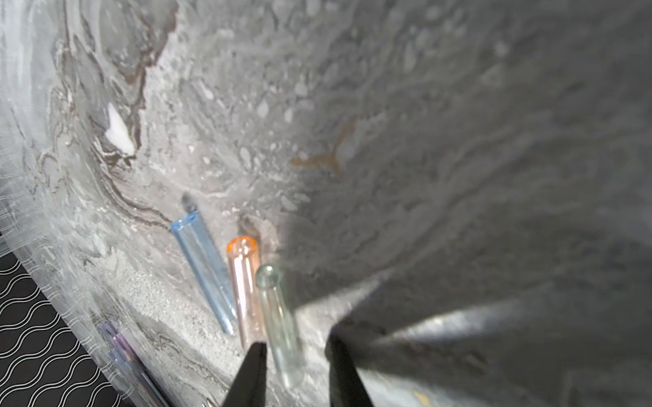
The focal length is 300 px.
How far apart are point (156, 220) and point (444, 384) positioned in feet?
0.40

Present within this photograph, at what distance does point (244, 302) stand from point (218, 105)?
0.06 metres

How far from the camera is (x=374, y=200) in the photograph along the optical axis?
6.5cm

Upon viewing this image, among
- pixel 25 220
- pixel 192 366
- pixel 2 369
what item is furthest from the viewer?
pixel 2 369

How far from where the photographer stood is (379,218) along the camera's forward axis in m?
0.07

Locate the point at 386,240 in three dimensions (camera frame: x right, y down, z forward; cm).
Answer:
(1.3, 0.8, 6.8)

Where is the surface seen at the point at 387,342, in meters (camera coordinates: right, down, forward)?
(0.016, 0.035, 0.084)

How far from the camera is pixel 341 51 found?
54mm

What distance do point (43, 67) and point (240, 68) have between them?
0.12 meters

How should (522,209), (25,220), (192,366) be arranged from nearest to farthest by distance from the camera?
(522,209) → (192,366) → (25,220)

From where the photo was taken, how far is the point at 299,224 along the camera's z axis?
81 millimetres

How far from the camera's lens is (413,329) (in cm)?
7.6

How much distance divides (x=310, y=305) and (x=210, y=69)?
7.0cm

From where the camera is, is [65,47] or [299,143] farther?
[65,47]

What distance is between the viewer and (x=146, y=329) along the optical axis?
23.1 centimetres

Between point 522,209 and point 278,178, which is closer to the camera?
point 522,209

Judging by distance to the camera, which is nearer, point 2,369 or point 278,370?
point 278,370

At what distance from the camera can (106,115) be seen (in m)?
0.11

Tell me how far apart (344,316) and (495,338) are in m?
0.04

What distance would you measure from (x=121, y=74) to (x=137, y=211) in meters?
0.07

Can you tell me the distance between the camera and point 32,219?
307mm

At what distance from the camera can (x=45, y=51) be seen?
116mm

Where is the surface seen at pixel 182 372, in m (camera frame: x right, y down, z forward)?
(-0.113, 0.123, 0.226)
